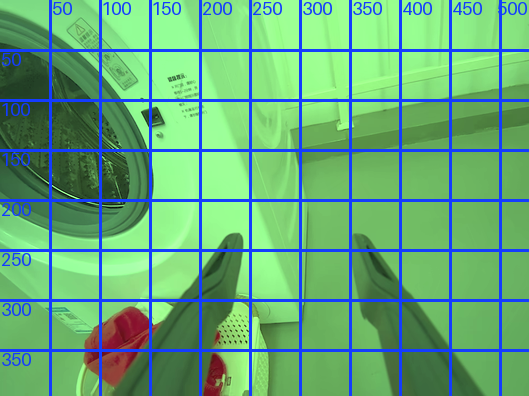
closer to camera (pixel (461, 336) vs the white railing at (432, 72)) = pixel (461, 336)
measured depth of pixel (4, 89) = 50 centimeters
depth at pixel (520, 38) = 91 centimeters
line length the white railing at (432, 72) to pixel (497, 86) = 36 centimeters
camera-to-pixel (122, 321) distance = 47 centimeters
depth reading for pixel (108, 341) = 45 centimeters
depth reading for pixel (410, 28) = 97 centimeters
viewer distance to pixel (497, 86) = 107 centimeters
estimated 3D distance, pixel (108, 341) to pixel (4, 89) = 48 centimeters
